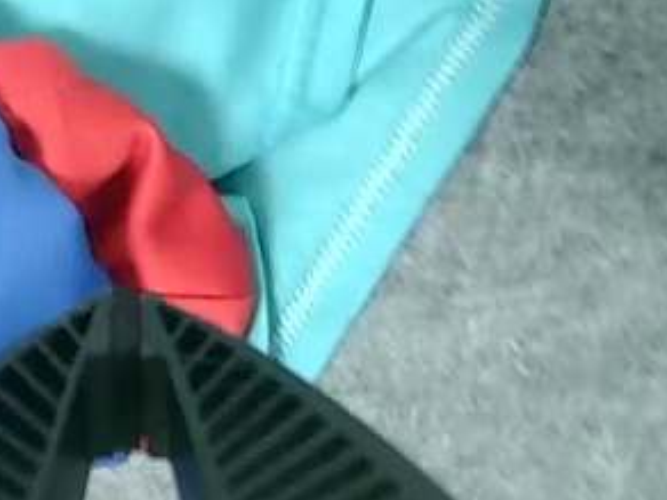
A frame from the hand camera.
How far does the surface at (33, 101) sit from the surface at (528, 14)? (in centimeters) 10.9 centimeters or so.
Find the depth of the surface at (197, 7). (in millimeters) Close to 221 millimeters.
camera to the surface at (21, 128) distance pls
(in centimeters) Maybe 19.6 centimeters.
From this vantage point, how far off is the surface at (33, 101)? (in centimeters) Close to 19.6 centimeters.
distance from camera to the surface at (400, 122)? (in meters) That's 0.235 meters.
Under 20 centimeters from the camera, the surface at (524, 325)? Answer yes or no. no
